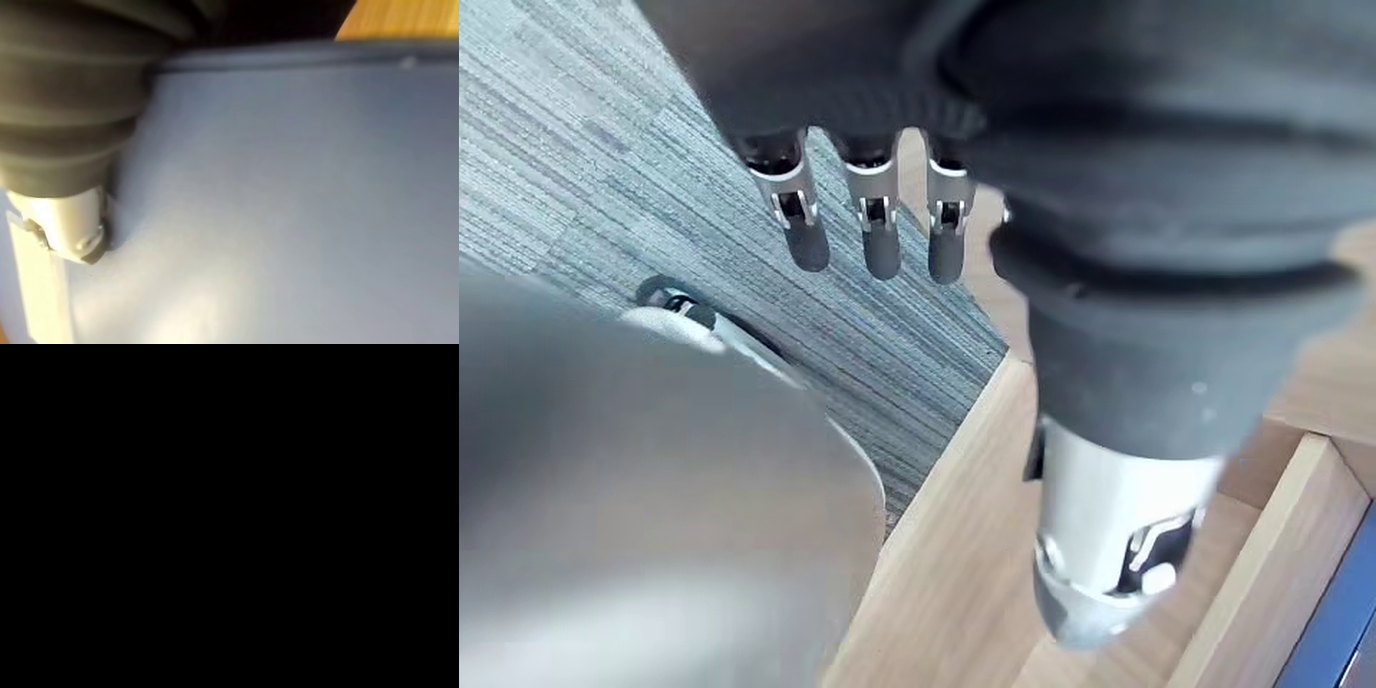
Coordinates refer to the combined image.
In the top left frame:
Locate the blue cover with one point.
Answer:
(301,202)

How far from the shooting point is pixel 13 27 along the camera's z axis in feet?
0.270

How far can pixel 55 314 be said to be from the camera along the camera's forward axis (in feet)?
0.617

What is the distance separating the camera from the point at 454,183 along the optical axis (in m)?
0.096
